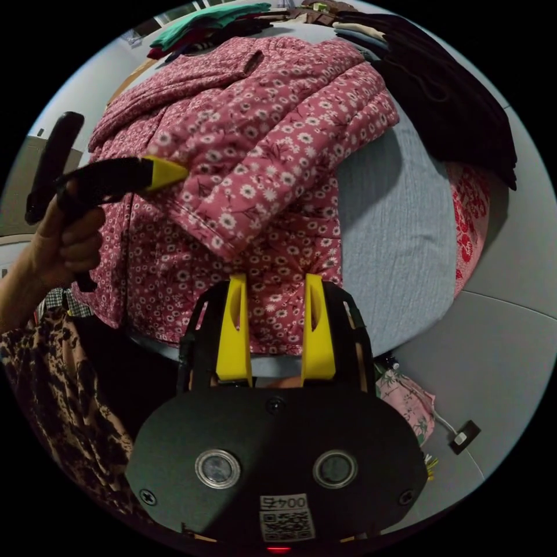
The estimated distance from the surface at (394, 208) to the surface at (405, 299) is 112 mm.
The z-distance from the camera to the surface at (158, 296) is 156 mm.
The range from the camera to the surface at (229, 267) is 144 mm.
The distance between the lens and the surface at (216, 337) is 73 mm.
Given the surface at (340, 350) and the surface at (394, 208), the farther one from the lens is the surface at (394, 208).
